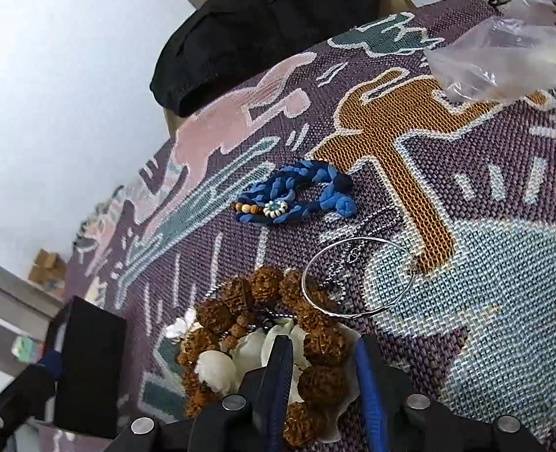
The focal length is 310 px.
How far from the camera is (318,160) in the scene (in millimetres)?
188

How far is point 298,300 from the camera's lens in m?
0.134

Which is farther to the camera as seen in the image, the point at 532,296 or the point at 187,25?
the point at 187,25

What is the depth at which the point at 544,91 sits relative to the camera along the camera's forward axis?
0.128m

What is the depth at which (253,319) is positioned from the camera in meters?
0.144

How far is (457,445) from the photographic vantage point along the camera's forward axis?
0.156 ft

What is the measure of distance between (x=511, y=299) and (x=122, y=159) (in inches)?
76.87

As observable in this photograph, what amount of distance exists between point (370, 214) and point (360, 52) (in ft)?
0.743

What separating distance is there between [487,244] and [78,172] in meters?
2.106

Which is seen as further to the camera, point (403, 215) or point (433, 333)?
point (403, 215)

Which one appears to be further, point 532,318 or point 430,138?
point 430,138

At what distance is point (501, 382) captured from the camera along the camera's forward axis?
0.076 metres

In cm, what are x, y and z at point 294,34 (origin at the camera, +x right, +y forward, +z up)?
(1.5, 43.3, 31.7)

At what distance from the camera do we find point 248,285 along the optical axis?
156 millimetres

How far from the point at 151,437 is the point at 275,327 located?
86 mm

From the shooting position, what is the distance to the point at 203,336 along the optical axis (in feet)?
0.463

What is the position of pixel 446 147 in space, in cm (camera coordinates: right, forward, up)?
(9.4, 15.2, 4.8)

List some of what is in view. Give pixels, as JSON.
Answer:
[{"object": "thin silver hoop", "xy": [356, 281]}, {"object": "brown bead bracelet", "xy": [267, 318]}, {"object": "blue braided bracelet", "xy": [296, 194]}]
